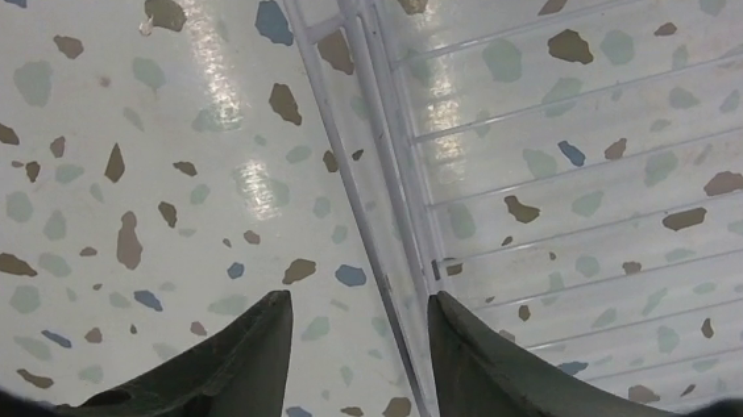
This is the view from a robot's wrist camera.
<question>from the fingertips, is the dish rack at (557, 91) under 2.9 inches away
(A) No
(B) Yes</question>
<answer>A</answer>
